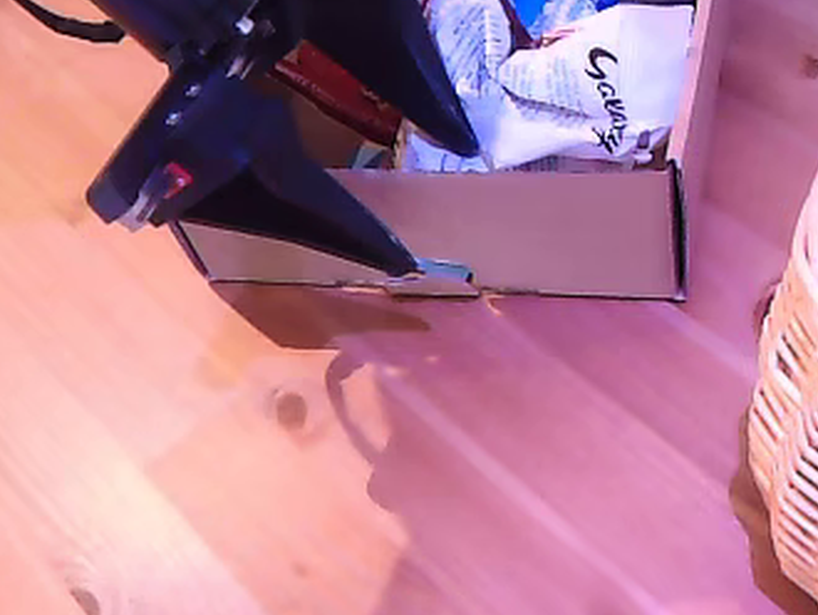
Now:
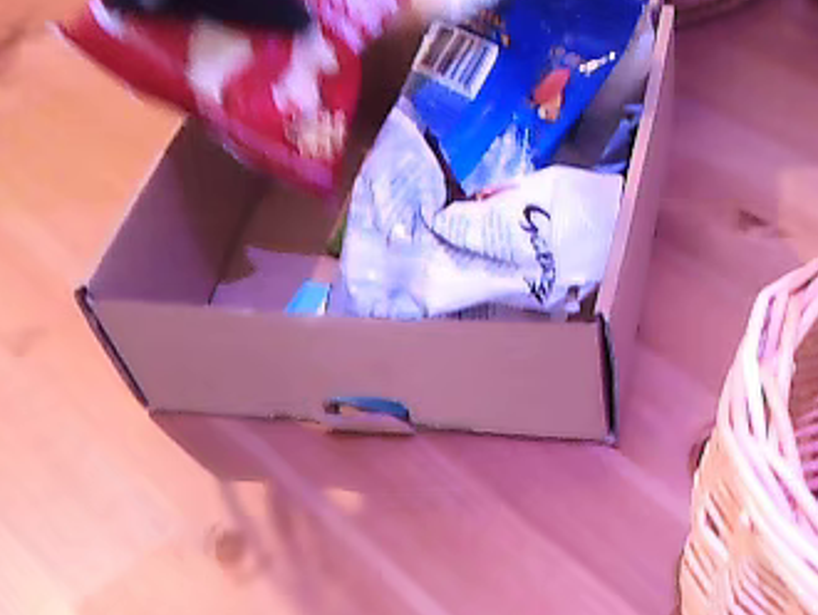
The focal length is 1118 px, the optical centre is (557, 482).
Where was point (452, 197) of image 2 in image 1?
[517, 44]
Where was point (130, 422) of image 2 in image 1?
[189, 291]
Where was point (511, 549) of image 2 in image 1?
[573, 409]
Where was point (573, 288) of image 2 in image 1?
[644, 135]
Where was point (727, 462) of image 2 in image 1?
[802, 298]
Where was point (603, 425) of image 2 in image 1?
[672, 280]
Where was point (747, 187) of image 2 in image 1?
[815, 32]
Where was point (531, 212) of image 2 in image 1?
[597, 55]
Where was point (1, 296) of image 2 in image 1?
[53, 165]
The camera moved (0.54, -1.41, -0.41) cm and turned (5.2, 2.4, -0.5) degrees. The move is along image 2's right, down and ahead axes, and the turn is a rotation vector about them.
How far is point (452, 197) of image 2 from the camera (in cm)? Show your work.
Match in image 1: (517, 44)
Lens distortion: small
With the camera's turn undone = (517, 44) rotated by (-5.2, -2.4, 0.5) degrees = (475, 156)
Shift in y = 156 - 197 = -41 px
Pixels from centre = 156 - 482 = -326 px
Depth = (focal length * move down - pixels from centre * move ahead) / shift = (1118 * (-1.41) - (-326) * (-0.41)) / (-41) = (-1576.38 - 133.66) / (-41) = -1710.04 / (-41) = 41.7 cm
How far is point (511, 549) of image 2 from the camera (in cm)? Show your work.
Match in image 1: (573, 409)
Lens distortion: small
With the camera's turn undone = (573, 409) rotated by (-5.2, -2.4, 0.5) degrees = (526, 511)
Shift in y = 511 - 549 = -38 px
Pixels from centre = 511 - 482 = 29 px
Depth = (focal length * move down - pixels from centre * move ahead) / shift = (1118 * (-1.41) - 29 * (-0.41)) / (-38) = (-1576.38 - (-11.89)) / (-38) = -1564.49 / (-38) = 41.2 cm
